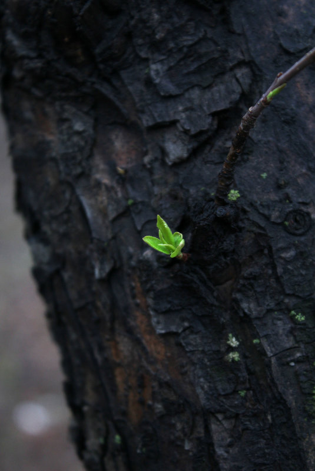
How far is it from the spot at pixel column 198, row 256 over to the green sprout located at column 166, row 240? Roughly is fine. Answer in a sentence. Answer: From the spot at pixel column 198, row 256 to the green sprout located at column 166, row 240 it is 21 millimeters.
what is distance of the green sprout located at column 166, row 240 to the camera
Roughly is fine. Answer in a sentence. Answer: The estimated depth of the green sprout located at column 166, row 240 from the camera is 319 millimeters.
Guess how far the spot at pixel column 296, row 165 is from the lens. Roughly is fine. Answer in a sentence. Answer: Along the camera's viewing axis, the spot at pixel column 296, row 165 is 327 millimeters out.
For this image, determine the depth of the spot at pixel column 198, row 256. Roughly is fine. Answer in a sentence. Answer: Along the camera's viewing axis, the spot at pixel column 198, row 256 is 327 millimeters out.
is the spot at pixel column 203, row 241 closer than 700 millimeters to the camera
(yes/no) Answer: yes
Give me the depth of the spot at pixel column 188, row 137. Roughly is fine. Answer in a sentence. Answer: The distance from the camera to the spot at pixel column 188, row 137 comes out to 337 millimeters.
